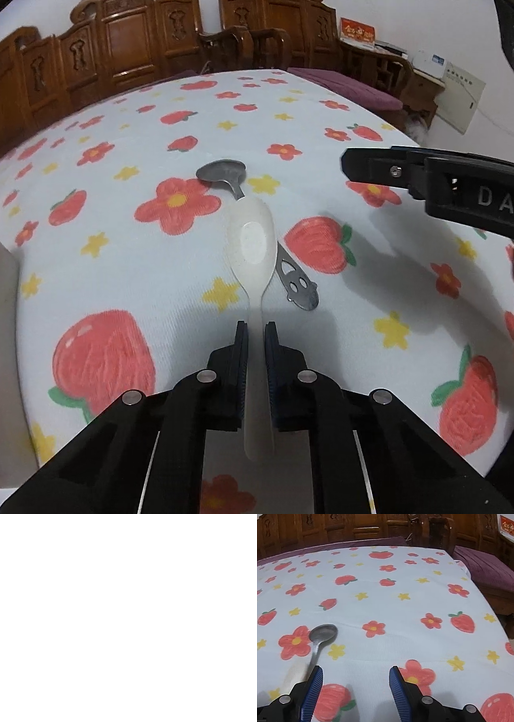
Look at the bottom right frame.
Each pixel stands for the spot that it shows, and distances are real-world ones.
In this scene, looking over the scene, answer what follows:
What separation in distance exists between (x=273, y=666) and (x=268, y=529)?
1571 millimetres

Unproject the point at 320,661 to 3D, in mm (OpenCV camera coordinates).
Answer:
(-86, 58, 187)

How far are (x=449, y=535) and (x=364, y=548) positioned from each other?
0.383 meters

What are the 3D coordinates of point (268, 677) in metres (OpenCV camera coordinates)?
(-0.161, 0.083, 0.159)

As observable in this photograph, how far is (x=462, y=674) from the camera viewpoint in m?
0.176

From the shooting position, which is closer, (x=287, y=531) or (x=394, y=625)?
(x=394, y=625)

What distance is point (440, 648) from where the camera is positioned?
0.679 ft

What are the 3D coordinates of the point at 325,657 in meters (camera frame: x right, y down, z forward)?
(-0.080, 0.053, 0.192)

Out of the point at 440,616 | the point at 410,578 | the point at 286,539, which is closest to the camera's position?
the point at 440,616

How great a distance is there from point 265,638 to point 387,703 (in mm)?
234

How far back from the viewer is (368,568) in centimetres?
39.6

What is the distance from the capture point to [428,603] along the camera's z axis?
283 millimetres

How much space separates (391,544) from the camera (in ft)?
3.073

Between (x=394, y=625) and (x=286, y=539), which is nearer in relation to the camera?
(x=394, y=625)

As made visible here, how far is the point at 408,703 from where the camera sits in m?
0.076

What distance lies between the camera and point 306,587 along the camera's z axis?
33.6cm

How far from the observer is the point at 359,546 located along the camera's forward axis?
0.936 meters

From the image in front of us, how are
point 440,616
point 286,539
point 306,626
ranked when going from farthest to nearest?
point 286,539 → point 440,616 → point 306,626

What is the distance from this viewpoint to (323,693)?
0.505ft

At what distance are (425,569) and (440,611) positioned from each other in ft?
0.581

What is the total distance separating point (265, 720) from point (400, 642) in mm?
186

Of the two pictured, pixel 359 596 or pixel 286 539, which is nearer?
pixel 359 596

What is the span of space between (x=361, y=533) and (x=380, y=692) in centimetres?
118.3
